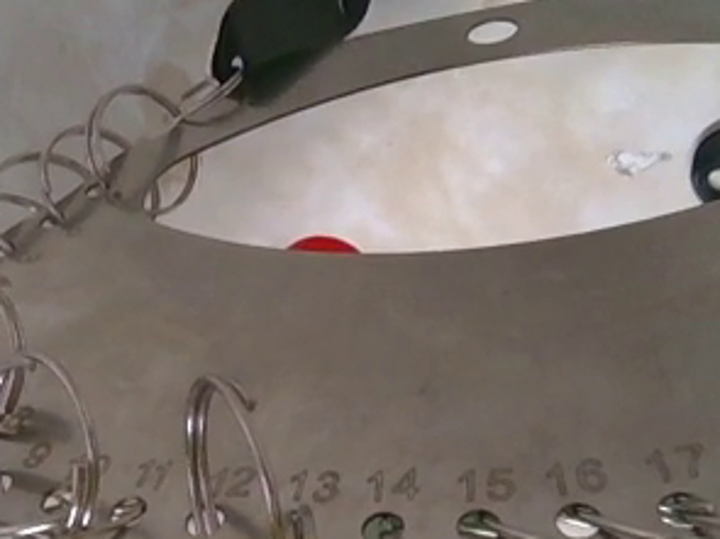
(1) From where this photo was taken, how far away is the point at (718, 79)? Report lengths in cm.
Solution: Maybe 18.8 cm.
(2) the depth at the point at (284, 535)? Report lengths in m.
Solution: 0.095 m, roughly.
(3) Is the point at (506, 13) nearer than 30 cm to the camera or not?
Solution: Yes.
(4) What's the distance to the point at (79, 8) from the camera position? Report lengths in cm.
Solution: 26.5 cm or so.
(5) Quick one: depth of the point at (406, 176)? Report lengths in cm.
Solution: Depth: 24.0 cm.
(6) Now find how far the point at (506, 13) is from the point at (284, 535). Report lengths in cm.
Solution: roughly 13.4 cm
